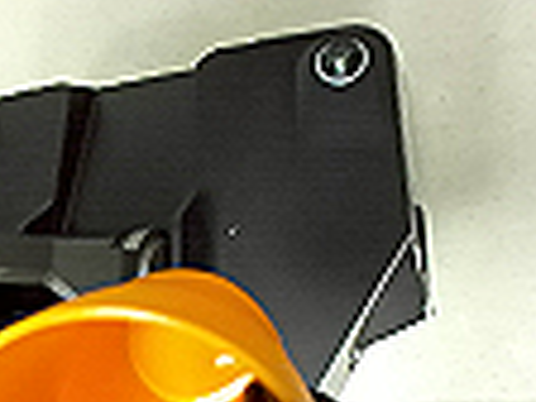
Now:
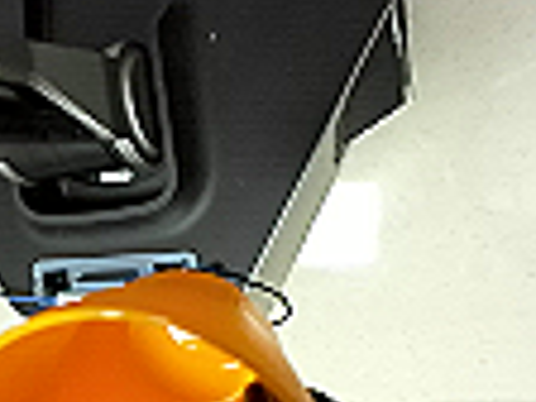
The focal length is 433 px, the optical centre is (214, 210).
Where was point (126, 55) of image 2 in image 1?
[147, 245]
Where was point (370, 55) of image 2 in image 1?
[394, 272]
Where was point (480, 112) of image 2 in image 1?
[506, 316]
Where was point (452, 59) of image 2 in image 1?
[473, 258]
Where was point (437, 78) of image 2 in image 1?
[459, 275]
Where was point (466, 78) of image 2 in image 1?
[489, 279]
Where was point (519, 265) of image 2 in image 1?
out of view
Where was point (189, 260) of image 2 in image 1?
out of view
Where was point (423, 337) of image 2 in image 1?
out of view
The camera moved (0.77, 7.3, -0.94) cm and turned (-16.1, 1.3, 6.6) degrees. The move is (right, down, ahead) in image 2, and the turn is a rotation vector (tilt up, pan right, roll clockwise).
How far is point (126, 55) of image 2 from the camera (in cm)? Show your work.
In image 1: (147, 245)
Lens distortion: small
Corrected for the turn = (147, 245) rotated by (16.1, -1.3, -6.6) degrees = (133, 131)
Shift in y = 131 - 55 = 76 px
Pixels from centre = 131 - 210 = -79 px
Depth = (focal length * move down - pixels from centre * move ahead) / shift = (433 * 7.3 - (-79) * (-0.94)) / 76 = (3160.9 - 74.26) / 76 = 3086.64 / 76 = 40.6 cm
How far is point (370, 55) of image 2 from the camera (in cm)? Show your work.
In image 1: (394, 272)
Lens distortion: small
Corrected for the turn = (394, 272) rotated by (16.1, -1.3, -6.6) degrees = (382, 129)
Shift in y = 129 - 55 = 74 px
Pixels from centre = 129 - 210 = -81 px
Depth = (focal length * move down - pixels from centre * move ahead) / shift = (433 * 7.3 - (-81) * (-0.94)) / 74 = (3160.9 - 76.14) / 74 = 3084.76 / 74 = 41.7 cm
